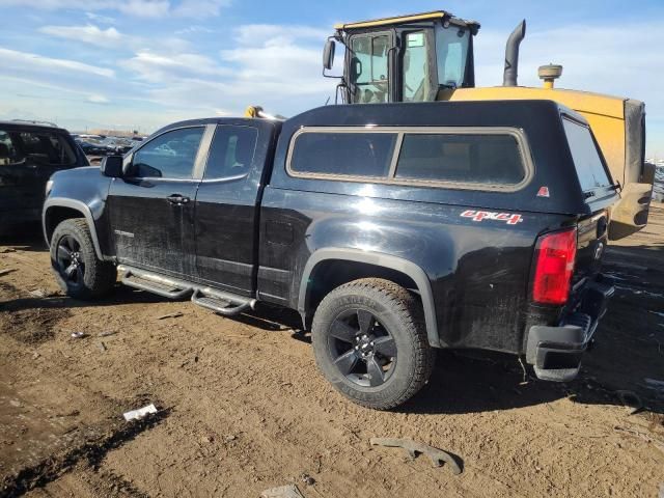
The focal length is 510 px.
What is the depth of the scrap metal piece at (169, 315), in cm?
518.0
